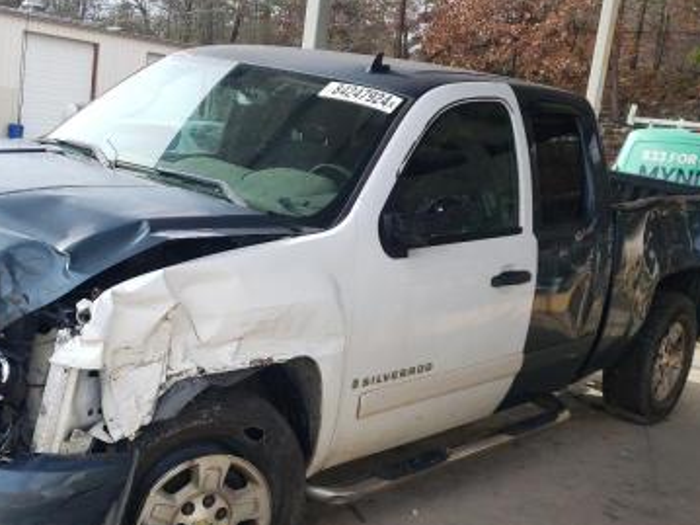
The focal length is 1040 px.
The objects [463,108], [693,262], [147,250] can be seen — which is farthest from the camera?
[693,262]

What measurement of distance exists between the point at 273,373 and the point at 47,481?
1.01 m

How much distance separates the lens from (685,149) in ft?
33.0

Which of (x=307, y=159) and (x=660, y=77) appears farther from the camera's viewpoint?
(x=660, y=77)

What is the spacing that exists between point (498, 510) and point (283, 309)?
2.07 meters

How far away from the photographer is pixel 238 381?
3.42 m

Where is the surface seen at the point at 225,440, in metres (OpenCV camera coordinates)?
(-0.41, 0.59, 3.40)

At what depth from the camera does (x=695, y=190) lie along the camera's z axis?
704 cm

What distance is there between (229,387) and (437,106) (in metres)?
1.60

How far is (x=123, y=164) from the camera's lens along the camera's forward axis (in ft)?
13.8

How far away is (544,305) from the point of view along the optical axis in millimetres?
4975

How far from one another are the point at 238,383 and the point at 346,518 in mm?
1326

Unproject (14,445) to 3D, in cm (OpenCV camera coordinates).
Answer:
(-96, 52, 289)

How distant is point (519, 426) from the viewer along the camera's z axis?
542cm

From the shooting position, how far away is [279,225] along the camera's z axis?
3.64 metres

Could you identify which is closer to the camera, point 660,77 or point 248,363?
point 248,363

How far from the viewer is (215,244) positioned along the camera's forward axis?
10.9 feet

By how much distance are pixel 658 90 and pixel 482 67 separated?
5422 millimetres

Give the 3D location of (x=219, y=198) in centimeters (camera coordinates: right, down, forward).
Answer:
(-48, -24, 384)

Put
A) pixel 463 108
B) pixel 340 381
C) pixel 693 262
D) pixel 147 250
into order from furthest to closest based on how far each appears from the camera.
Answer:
pixel 693 262 → pixel 463 108 → pixel 340 381 → pixel 147 250

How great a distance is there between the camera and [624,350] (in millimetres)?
6440

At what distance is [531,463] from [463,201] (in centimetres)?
203

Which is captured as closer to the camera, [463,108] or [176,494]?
[176,494]
